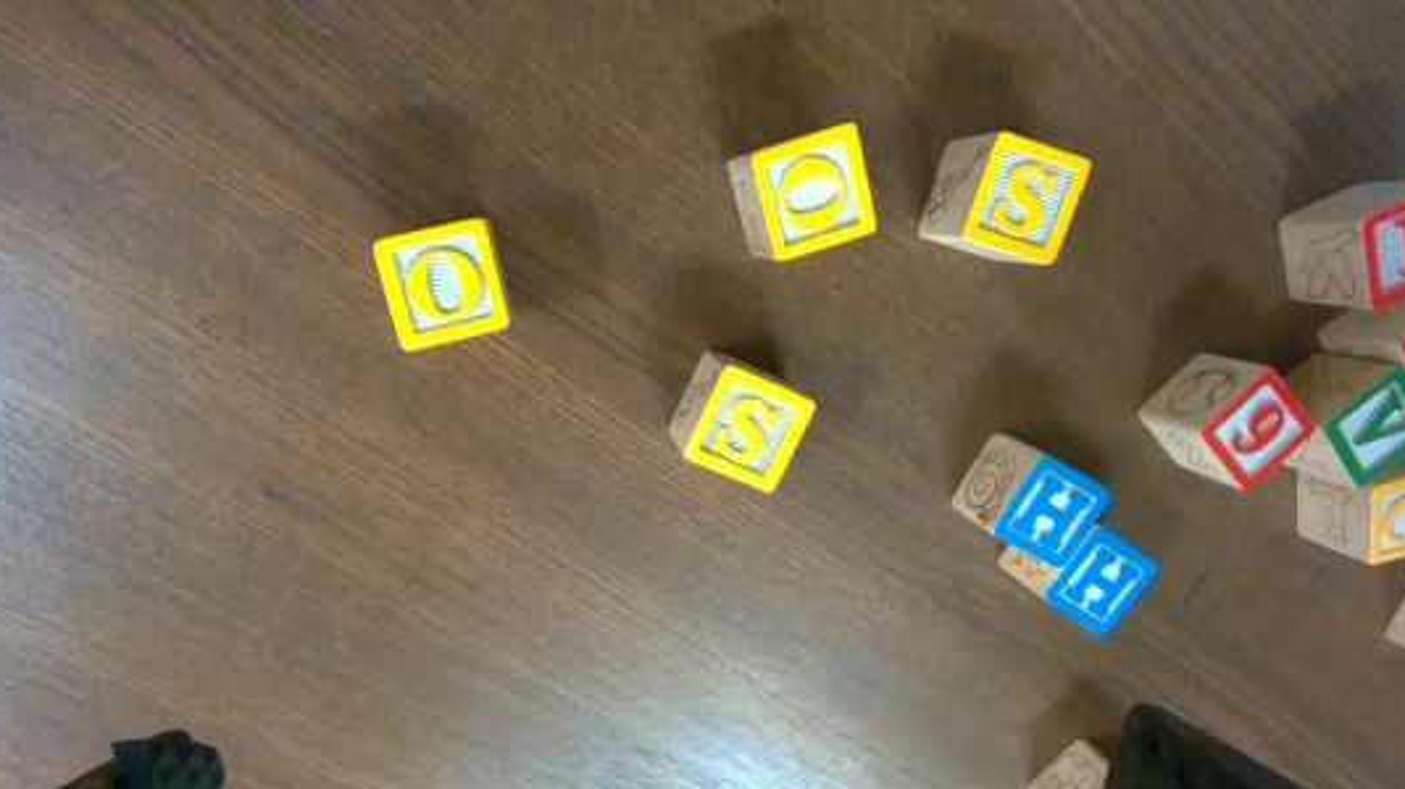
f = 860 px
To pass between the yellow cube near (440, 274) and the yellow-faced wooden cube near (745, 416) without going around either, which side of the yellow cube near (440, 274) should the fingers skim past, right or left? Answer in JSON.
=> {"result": "right"}
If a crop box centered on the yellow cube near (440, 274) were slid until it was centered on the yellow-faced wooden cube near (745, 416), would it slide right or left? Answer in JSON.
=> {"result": "right"}
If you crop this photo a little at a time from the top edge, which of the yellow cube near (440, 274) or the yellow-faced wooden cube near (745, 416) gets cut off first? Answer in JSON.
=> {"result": "the yellow cube"}
